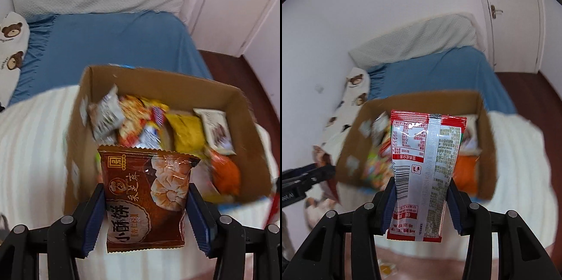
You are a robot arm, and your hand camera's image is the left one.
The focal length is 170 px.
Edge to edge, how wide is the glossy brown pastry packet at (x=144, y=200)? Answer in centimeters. 5.0 cm.
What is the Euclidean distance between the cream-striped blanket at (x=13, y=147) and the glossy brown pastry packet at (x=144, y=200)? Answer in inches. 12.9 in.
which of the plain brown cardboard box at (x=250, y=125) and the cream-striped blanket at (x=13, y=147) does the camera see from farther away The plain brown cardboard box.
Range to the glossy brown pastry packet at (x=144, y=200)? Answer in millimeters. 97 mm.
